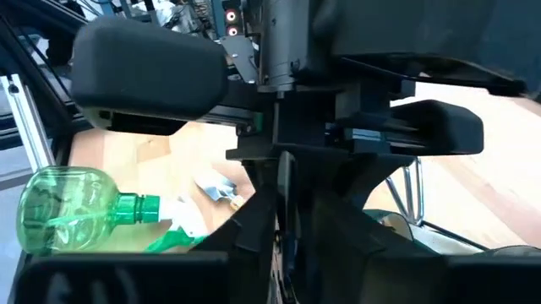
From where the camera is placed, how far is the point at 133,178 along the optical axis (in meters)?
0.364

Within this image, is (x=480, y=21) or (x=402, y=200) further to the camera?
(x=402, y=200)

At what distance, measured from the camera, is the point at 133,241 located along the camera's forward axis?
29.9 centimetres

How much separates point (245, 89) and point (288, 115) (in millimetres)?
22

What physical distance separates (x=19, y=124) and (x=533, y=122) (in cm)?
72.1

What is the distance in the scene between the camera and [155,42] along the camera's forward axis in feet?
0.236

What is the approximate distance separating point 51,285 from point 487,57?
0.337 feet

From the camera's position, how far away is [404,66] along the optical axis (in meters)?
0.093

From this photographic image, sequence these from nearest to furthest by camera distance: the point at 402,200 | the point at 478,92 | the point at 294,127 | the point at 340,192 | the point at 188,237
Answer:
the point at 294,127 < the point at 340,192 < the point at 188,237 < the point at 402,200 < the point at 478,92

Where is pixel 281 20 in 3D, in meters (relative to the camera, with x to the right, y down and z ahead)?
(0.005, -0.053, 0.111)

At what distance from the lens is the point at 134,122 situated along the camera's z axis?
10.4 cm

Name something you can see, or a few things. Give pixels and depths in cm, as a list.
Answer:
- green spray bottle (68, 210): 25.7 cm

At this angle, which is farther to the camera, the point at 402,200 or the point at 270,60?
the point at 402,200

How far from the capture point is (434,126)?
0.134 m

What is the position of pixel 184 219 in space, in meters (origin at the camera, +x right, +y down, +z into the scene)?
(-0.091, 0.074, 0.295)

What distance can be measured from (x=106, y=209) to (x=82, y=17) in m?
0.250

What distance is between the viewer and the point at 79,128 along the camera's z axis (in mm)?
432

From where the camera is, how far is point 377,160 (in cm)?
12.2
